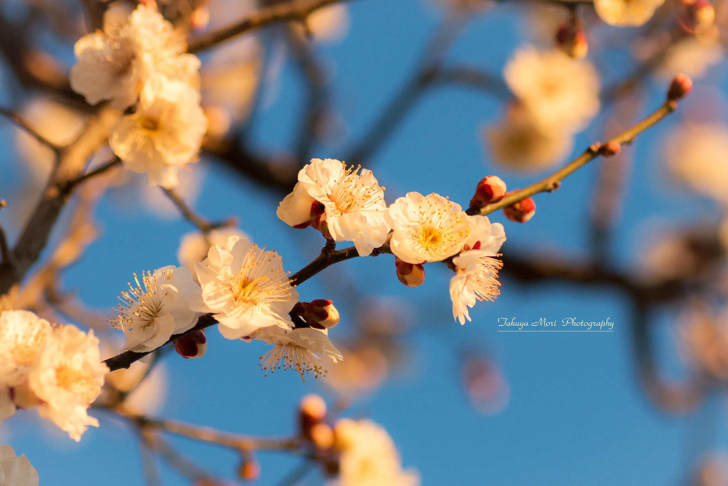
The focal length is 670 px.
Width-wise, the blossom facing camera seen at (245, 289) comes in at 26 millimetres.
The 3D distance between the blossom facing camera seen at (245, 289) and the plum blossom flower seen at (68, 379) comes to 44 millimetres.
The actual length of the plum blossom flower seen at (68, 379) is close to 25 millimetres.
